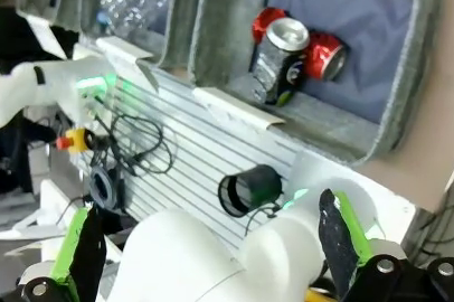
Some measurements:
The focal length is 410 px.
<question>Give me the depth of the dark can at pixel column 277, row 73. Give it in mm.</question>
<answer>494 mm</answer>
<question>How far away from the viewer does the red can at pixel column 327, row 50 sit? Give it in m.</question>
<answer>0.475 m</answer>
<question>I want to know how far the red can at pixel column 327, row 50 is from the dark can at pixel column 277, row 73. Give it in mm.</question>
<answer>67 mm</answer>
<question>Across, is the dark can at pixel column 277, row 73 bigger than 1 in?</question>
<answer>Yes</answer>
